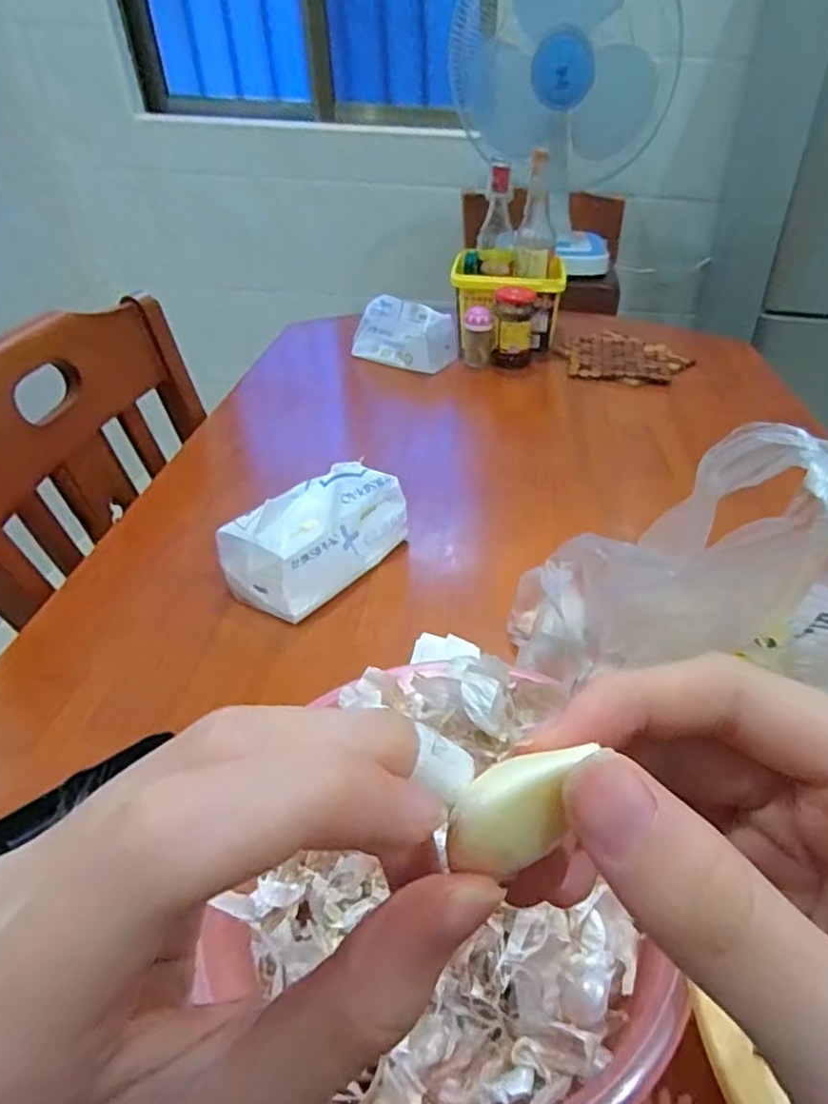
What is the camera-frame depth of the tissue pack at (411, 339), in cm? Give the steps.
Edges: (358, 322), (459, 348)
True size parallel to the image plane ≈ 17.0 cm
Size in the image = sqrt((459 - 358)^2 + (348 - 322)^2) = 104 px
Focal length ≈ 620 px
Depth = focal length * true size / size in the image = 620 * 17.0 / 104 = 101.3 cm
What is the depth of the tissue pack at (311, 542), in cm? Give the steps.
Edges: (230, 590), (402, 491)
True size parallel to the image plane ≈ 18.4 cm
Size in the image = sqrt((402 - 230)^2 + (590 - 491)^2) = 198 px
Depth = focal length * true size / size in the image = 620 * 18.4 / 198 = 57.6 cm
